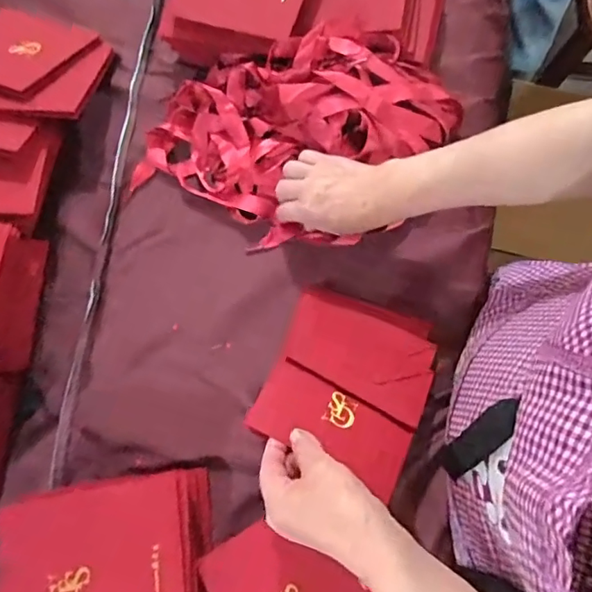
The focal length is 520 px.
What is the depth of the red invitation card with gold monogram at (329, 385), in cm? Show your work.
Endpoints: (422, 324), (354, 475)
True size: about 15.9 cm
Size in pixels = sqrt((422 - 354)^2 + (475 - 324)^2) = 166 px
Depth = focal length * true size / size in pixels = 520 * 15.9 / 166 = 49.8 cm
